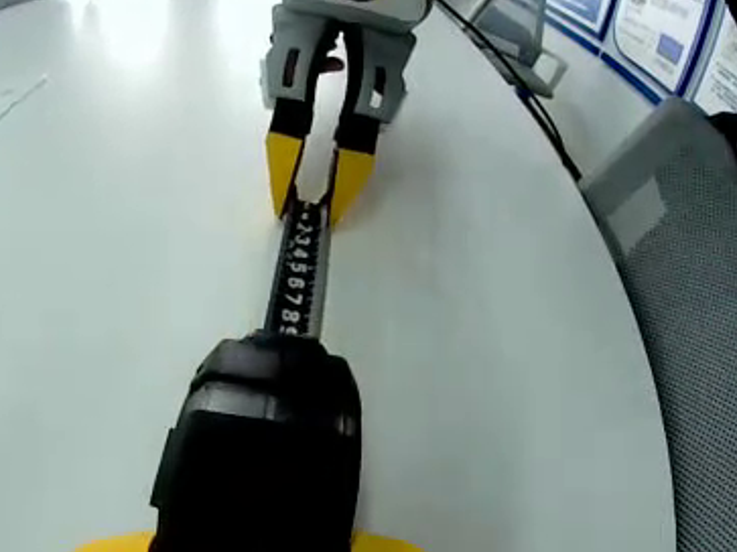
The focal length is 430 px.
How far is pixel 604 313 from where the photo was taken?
0.281m

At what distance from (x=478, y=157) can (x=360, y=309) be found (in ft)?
0.745

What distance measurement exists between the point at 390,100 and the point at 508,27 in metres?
2.763

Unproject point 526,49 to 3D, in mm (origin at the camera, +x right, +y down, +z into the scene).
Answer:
(1075, -1428, 2322)

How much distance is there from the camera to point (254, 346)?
95 millimetres

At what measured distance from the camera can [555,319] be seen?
0.852ft

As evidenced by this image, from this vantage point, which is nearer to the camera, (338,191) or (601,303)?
(338,191)

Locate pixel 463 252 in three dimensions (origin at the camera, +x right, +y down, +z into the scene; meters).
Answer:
(0.063, -0.016, 0.276)

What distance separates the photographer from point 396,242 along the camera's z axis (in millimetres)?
264

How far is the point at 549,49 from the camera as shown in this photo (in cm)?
242.6

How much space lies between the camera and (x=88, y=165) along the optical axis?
0.254 m

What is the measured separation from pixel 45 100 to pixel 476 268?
421 mm

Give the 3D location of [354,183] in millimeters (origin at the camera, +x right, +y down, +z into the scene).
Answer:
(-7, -54, 250)

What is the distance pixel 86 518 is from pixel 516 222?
1.080 ft

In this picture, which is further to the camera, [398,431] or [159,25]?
[159,25]

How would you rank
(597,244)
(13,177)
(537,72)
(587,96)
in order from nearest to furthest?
(13,177) → (597,244) → (587,96) → (537,72)

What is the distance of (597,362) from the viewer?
24.8cm

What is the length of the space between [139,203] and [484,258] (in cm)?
22.3

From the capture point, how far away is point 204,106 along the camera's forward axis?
33.6cm

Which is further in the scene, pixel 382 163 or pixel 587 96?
pixel 587 96

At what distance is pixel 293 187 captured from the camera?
0.810 ft

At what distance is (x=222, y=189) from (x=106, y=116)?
6.24 inches

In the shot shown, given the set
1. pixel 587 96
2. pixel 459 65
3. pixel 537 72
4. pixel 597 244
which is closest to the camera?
pixel 597 244
